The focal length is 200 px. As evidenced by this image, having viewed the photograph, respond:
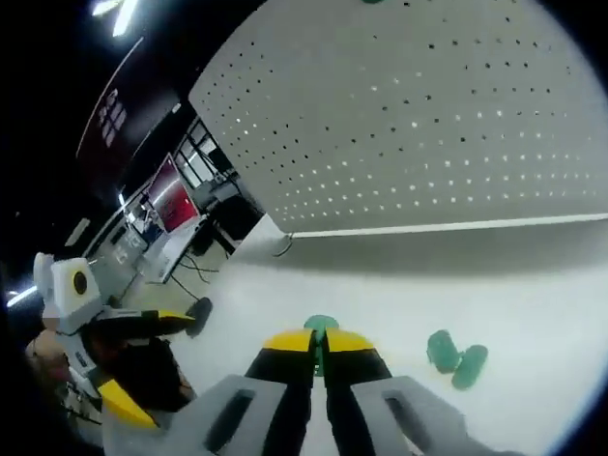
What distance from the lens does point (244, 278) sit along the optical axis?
0.427 metres

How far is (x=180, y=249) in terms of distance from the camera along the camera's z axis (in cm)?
53.4

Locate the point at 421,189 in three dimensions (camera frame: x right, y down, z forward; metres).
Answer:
(0.147, -0.049, 0.224)

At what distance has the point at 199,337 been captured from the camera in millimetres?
345

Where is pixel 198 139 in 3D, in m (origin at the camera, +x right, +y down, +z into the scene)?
(-2.964, -2.464, 4.784)

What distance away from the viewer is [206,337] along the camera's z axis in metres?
0.334

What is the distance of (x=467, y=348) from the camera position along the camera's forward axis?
0.120m

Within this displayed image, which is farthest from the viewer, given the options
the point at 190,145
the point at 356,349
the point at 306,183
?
the point at 190,145

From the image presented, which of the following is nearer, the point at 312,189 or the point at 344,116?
the point at 344,116

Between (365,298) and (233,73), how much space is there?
36.1cm

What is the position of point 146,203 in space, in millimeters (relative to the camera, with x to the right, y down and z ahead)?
(-3826, -615, 3846)

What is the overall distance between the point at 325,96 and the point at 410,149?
0.377 feet

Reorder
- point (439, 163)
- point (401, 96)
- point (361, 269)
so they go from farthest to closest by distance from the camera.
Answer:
point (361, 269)
point (439, 163)
point (401, 96)

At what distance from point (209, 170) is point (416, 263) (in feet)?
19.053

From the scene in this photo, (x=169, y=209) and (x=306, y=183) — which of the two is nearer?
(x=306, y=183)

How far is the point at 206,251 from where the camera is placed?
318.6cm

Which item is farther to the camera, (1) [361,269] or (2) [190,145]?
(2) [190,145]

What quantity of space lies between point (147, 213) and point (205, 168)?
2079 mm

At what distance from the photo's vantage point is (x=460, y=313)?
151 mm

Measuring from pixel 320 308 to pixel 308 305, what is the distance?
22mm

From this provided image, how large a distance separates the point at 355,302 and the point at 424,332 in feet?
0.324

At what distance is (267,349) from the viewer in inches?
2.98

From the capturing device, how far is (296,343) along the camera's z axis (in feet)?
0.271
